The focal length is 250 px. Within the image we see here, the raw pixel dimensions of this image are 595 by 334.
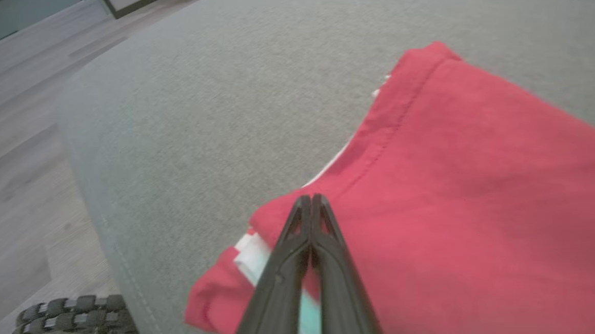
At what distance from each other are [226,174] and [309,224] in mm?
102

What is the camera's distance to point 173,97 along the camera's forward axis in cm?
24.7

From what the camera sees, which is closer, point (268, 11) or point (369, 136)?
point (369, 136)

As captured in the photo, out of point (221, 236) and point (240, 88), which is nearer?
point (221, 236)

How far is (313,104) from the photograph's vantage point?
0.612 feet

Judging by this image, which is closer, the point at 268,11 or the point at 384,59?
the point at 384,59

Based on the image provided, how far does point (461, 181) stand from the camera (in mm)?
97

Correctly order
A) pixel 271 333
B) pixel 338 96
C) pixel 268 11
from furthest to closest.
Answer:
pixel 268 11
pixel 338 96
pixel 271 333

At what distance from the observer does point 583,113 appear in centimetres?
12.7

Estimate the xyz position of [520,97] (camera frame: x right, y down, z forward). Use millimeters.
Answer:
(93, -29, 101)

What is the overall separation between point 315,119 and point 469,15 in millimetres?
179

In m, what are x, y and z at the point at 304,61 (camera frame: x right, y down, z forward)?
(0.007, -0.092, 0.225)

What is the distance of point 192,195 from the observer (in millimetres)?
171

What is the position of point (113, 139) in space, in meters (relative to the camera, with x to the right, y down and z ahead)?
(-0.171, -0.025, 0.240)

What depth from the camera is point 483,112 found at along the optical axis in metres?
0.101

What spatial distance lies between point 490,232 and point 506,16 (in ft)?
0.721

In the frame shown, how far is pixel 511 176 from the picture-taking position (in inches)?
3.77

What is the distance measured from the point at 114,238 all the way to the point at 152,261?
0.139ft

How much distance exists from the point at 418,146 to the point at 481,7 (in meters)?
0.216

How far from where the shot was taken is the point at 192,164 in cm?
18.7

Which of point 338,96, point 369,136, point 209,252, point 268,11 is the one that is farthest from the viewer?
point 268,11

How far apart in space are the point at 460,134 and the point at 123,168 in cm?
23.6

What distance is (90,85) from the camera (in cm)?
32.9
